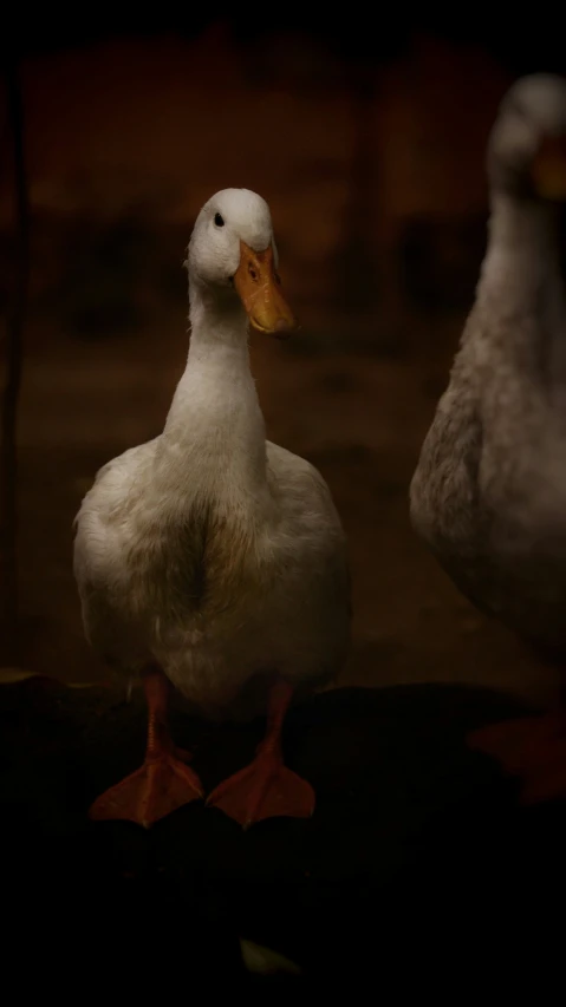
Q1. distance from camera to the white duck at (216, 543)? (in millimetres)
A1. approximately 1185 mm

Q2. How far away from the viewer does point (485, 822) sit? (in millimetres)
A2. approximately 1170 mm

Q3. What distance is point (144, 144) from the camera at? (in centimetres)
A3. approximately 118.7 cm

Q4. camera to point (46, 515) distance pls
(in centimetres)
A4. approximately 137.1 cm

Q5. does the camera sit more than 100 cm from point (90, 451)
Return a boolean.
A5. true

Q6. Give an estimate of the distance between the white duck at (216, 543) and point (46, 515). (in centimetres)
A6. approximately 23.9 cm

